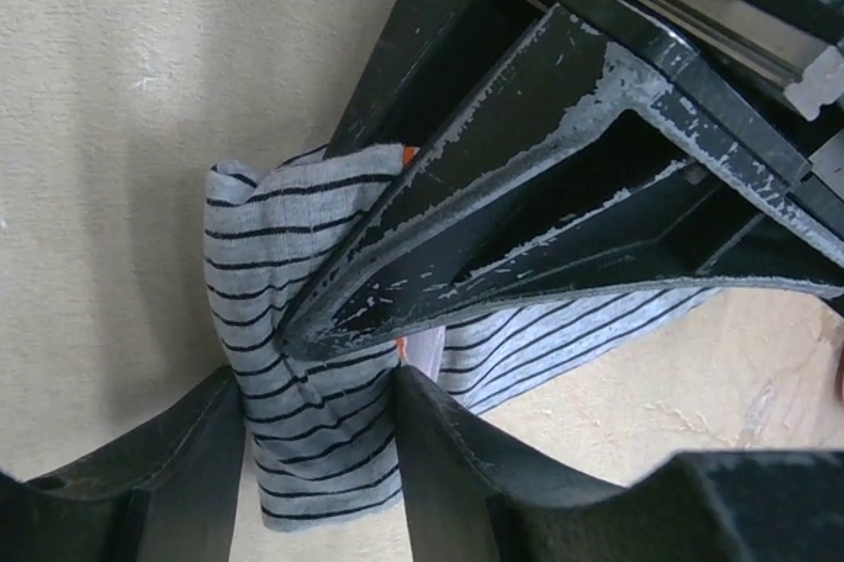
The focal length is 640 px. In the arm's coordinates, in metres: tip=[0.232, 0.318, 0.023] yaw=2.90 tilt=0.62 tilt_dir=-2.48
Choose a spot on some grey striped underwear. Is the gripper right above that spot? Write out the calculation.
Grey striped underwear: at (283, 242)
Where the gripper would land: (319, 376)
Offset right in the image ≈ -0.013 m
Offset up in the image ≈ 0.038 m
Image right, in the arm's axes = (cos(yaw), sin(yaw)) = (cos(2.90), sin(2.90)) = (-0.971, 0.239)
Image up, in the arm's axes = (-sin(yaw), cos(yaw)) = (-0.239, -0.971)
Move = offset right × image right + offset up × image up = -0.013 × (-0.971, 0.239) + 0.038 × (-0.239, -0.971) = (0.004, -0.040) m
Target = tip + move = (0.232, 0.318) + (0.004, -0.040) = (0.236, 0.278) m
Length of the move = √(0.004² + (-0.040)²) = 0.040 m
Lined up (within 0.02 m)? 0.040 ≥ 0.02, so no
